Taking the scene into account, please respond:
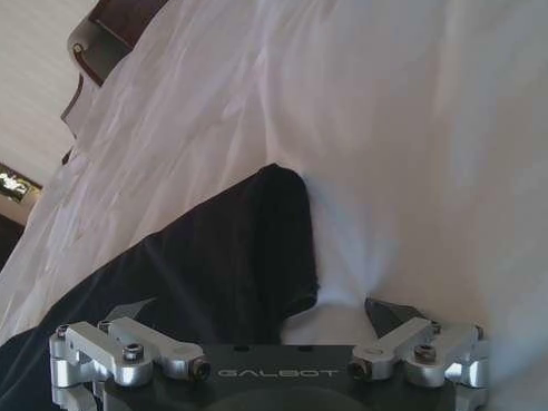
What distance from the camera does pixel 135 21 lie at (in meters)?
2.913

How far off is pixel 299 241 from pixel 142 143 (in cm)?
43.0

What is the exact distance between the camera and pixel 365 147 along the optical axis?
0.234 m

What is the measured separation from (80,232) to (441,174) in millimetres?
544

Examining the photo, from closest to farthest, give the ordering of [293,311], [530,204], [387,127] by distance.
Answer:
1. [530,204]
2. [293,311]
3. [387,127]

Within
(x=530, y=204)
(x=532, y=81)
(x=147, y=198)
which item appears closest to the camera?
(x=530, y=204)

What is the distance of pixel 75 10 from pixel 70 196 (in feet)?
10.196

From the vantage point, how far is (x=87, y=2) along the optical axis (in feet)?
10.644

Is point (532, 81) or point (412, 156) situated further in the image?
point (412, 156)

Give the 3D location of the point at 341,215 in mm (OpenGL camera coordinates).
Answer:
(34, -5, -223)

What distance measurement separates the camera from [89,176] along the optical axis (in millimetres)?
733

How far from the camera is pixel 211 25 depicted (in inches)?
25.00

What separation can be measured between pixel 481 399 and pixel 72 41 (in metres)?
3.140

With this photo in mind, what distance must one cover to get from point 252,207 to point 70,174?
0.918 m

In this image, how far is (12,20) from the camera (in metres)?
3.298

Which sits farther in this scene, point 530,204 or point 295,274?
point 295,274

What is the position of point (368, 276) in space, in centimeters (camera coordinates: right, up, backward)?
(4.1, -3.1, -19.3)

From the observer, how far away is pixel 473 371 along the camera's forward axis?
5.44 inches

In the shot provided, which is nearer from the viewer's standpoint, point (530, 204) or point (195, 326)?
point (530, 204)

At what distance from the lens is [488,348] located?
0.457 ft

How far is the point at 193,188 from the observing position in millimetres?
384

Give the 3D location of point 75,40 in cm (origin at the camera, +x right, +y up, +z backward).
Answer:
(-128.7, 107.0, -273.2)

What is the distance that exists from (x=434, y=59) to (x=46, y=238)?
790 millimetres
